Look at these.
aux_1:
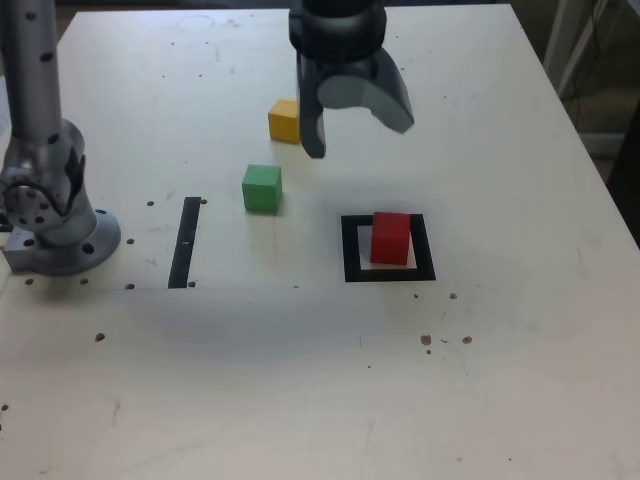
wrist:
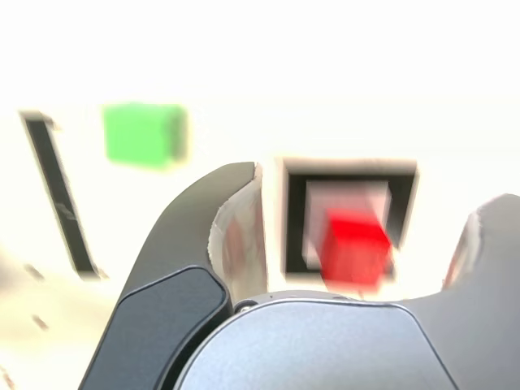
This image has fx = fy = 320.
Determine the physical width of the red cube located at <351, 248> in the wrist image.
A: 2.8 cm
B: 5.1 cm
B
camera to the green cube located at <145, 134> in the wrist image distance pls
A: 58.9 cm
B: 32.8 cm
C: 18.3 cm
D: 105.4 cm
C
